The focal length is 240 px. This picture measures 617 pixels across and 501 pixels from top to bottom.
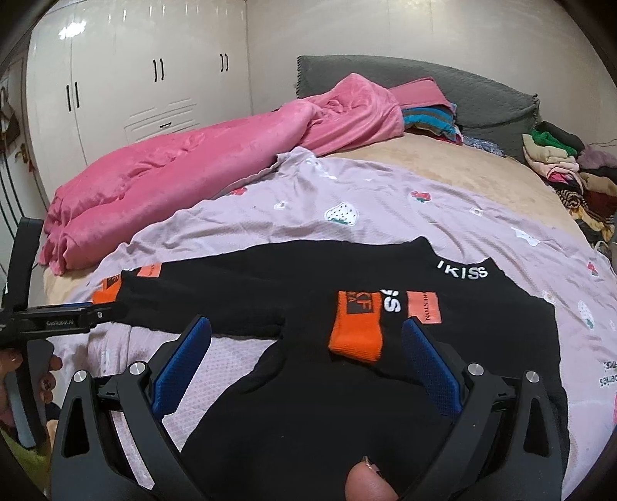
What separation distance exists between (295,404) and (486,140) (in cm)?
204.3

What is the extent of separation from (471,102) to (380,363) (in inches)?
79.18

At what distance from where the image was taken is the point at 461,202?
0.495m

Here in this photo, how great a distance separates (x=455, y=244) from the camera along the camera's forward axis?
0.363 metres

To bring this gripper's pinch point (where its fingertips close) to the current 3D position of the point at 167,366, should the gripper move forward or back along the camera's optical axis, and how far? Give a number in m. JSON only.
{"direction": "back", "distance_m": 0.062}

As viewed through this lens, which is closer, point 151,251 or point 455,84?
point 151,251

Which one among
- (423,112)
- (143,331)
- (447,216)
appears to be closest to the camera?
(143,331)

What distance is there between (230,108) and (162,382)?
276.8 cm

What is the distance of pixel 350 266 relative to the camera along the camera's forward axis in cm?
30.6

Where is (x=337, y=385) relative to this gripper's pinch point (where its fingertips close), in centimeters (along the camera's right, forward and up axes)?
(2.8, 6.7, -8.7)

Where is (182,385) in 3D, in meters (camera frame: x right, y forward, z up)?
(-0.049, 0.074, -0.052)

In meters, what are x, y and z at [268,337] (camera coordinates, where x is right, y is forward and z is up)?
(-0.042, 0.248, -0.093)

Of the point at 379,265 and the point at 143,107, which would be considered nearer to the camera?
the point at 379,265

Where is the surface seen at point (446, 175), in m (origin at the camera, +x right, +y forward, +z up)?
(0.496, 0.701, 0.276)

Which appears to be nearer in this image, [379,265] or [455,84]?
[379,265]

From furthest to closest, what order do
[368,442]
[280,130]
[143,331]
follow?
1. [280,130]
2. [143,331]
3. [368,442]

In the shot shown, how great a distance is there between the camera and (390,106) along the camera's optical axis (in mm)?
1158

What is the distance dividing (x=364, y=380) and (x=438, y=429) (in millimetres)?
93

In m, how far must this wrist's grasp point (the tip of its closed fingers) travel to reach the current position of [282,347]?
0.114

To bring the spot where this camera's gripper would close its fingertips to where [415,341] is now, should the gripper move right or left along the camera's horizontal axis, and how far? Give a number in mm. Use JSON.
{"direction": "right", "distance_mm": 48}

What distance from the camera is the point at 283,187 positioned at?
1.864 feet

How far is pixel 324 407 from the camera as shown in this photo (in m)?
0.177

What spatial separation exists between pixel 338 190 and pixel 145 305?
1.377ft

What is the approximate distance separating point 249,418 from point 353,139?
0.975 m

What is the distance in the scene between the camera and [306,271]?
0.303m

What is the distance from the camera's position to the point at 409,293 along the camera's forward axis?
0.267 meters

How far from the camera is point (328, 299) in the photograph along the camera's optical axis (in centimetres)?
26.8
